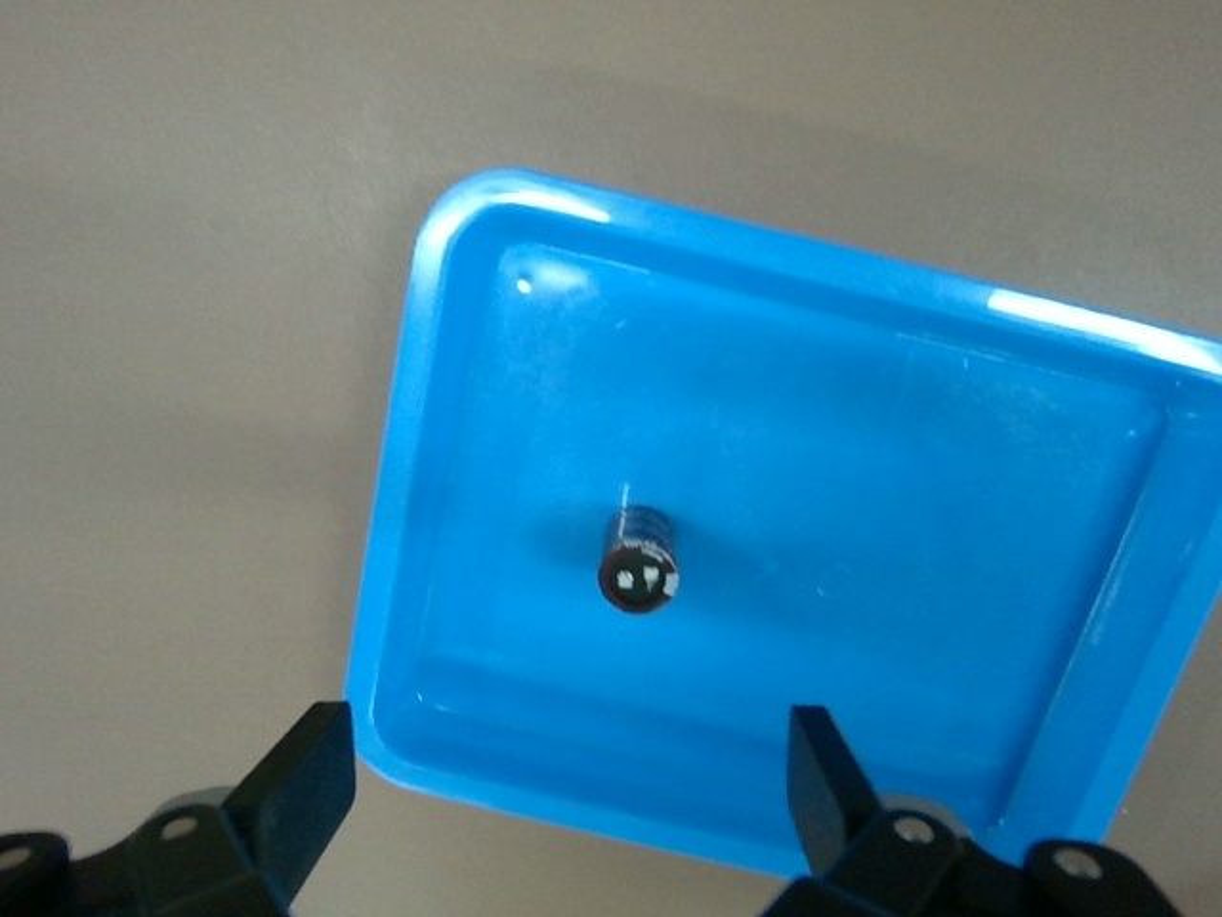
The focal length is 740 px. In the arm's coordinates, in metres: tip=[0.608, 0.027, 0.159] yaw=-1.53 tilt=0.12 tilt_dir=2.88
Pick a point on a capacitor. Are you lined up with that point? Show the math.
Capacitor: at (642, 566)
Where the gripper would land: (600, 569)
Gap right in the image ≈ 0.015 m
Gap up in the image ≈ 0.001 m
Image right, in the arm's axes = (cos(yaw), sin(yaw)) = (cos(-1.53), sin(-1.53)) = (0.041, -0.999)
Image up, in the arm's axes = (-sin(yaw), cos(yaw)) = (0.999, 0.041)
Move = gap right · image right + gap up · image up = 0.015 · (0.041, -0.999) + 0.001 · (0.999, 0.041) = (0.002, -0.015) m
New position = tip + move = (0.608, 0.027) + (0.002, -0.015) = (0.610, 0.012) m
Length of the move = √(0.002² + (-0.015)²) = 0.015 m
Lined up (within 0.02 m)? 0.015 < 0.02, so yes
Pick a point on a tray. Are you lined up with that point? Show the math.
Tray: at (442, 249)
Where the gripper would land: (600, 569)
Gap right in the image ≈ -0.056 m
Gap up in the image ≈ 0.118 m
Image right, in the arm's axes = (cos(yaw), sin(yaw)) = (cos(-1.53), sin(-1.53)) = (0.041, -0.999)
Image up, in the arm's axes = (-sin(yaw), cos(yaw)) = (0.999, 0.041)
Move = gap right · image right + gap up · image up = -0.056 · (0.041, -0.999) + 0.118 · (0.999, 0.041) = (0.116, 0.061) m
New position = tip + move = (0.608, 0.027) + (0.116, 0.061) = (0.724, 0.088) m
Length of the move = √(0.116² + 0.061²) = 0.131 m
Lined up (within 0.02 m)? 0.131 ≥ 0.02, so no
